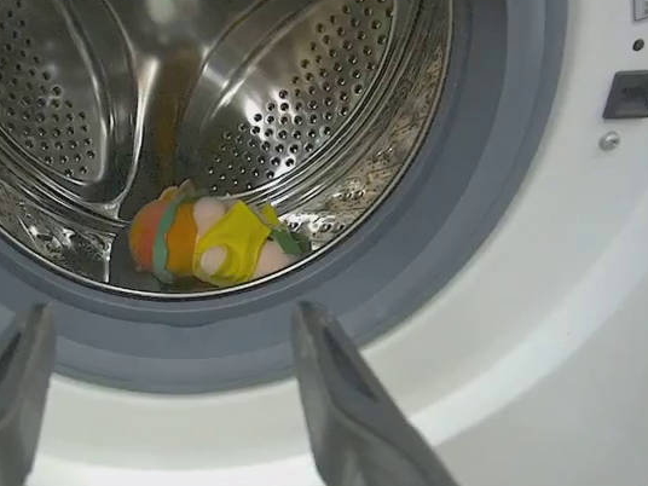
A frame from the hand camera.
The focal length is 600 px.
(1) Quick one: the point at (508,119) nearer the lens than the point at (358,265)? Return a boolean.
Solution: true
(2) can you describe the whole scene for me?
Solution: a gripper with two grey fingers is in front of the open door of a white front-loading machine. inside the shiny metal drum there's a colourful toy-like item in orange, yellow, green and pale pink, lying near the bottom. a grey rubber seal runs around the opening.
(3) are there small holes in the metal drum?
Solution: yes, the drum has lots of small holes in it.
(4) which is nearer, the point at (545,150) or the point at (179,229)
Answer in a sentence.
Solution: Looking at the point at (545,150) and the point at (179,229), the camera sits closer to the point at (545,150).
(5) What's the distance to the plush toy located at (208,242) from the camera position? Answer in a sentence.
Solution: The depth of the plush toy located at (208,242) is 53.9 centimetres.
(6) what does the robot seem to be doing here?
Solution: loading or unloading a washing machine
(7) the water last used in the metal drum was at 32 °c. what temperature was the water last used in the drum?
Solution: 32 °c
